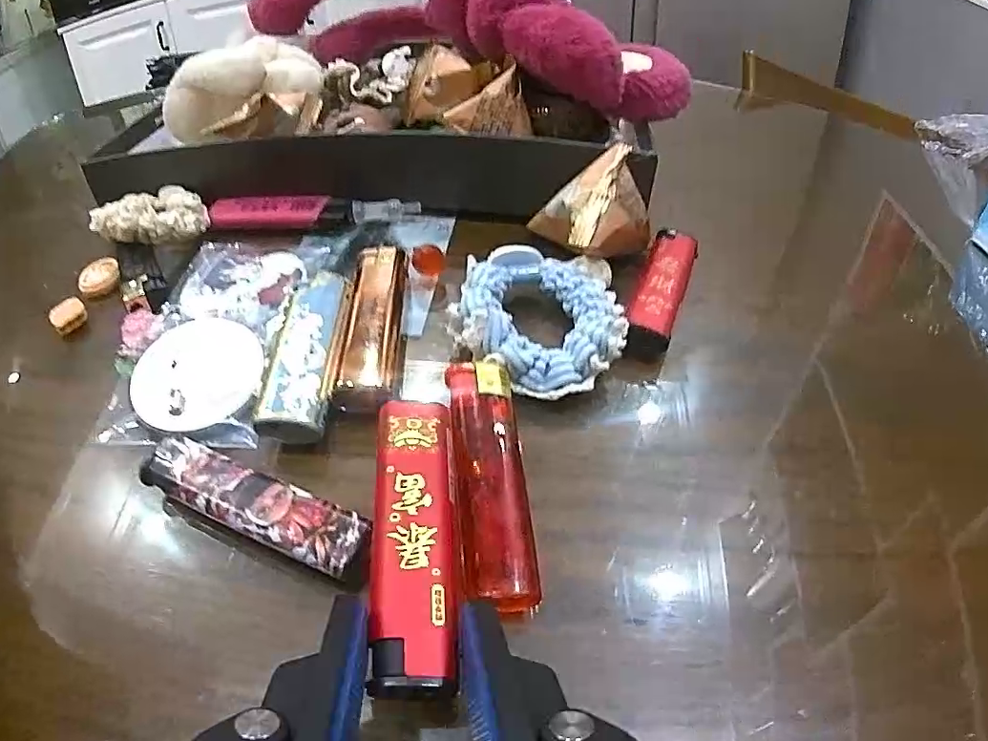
In camera coordinates, the red lighter at x=413, y=656 has a depth of 12 centimetres.
The blue scrunchie at x=541, y=371 has a width of 6 centimetres.
For the red lighter at x=413, y=656, the width is 2 centimetres.
